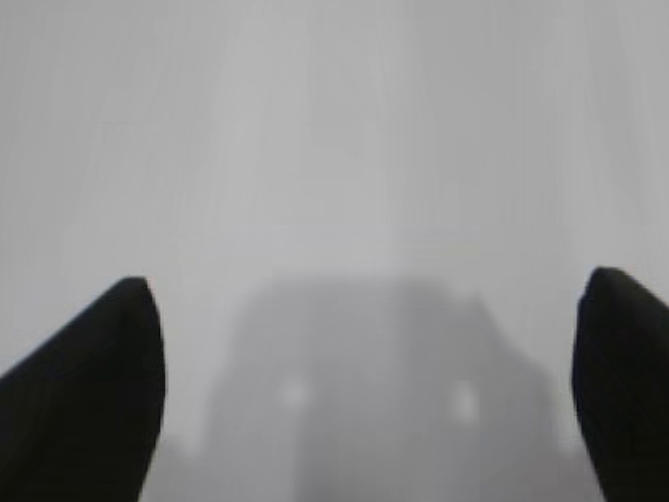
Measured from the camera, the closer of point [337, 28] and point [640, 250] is point [640, 250].
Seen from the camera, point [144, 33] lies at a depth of 340 millimetres.
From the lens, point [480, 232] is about 286 millimetres away.
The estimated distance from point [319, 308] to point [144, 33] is 150 millimetres.
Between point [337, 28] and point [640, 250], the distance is 153 millimetres.
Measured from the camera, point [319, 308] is 280 millimetres away.
